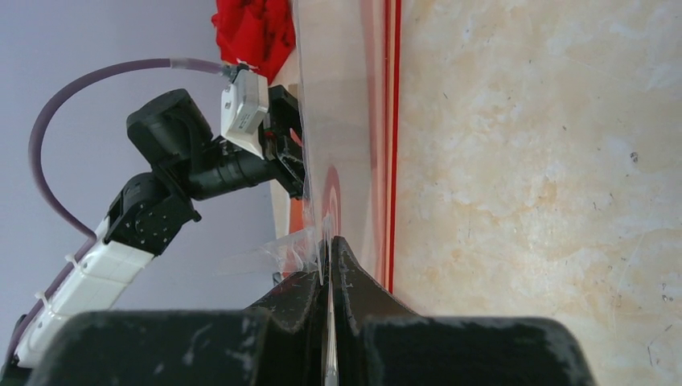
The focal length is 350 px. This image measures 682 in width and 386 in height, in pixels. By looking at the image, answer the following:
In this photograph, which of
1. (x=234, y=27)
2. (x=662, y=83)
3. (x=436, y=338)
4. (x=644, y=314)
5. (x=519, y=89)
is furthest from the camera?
(x=234, y=27)

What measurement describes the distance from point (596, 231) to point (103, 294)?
0.467 metres

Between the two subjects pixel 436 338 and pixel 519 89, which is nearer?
pixel 436 338

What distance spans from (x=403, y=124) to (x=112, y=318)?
369 millimetres

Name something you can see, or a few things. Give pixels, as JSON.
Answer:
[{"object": "clear thin sheet", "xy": [338, 121]}]

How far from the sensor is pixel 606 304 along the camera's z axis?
226 millimetres

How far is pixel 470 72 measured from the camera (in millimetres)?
293

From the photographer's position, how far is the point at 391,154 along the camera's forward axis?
408 mm

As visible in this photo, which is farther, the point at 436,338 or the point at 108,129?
the point at 108,129

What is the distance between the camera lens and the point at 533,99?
249 millimetres

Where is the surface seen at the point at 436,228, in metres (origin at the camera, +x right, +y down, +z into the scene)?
(0.098, 0.034, 0.358)

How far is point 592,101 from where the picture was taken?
0.217 metres

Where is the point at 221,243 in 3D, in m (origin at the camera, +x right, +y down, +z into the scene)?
(-0.297, 0.119, 0.862)

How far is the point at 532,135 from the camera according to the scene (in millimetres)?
255

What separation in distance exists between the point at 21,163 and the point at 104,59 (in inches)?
10.24

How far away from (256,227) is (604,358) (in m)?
0.778

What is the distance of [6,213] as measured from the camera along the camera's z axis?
66.2 cm

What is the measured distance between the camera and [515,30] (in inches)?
9.96
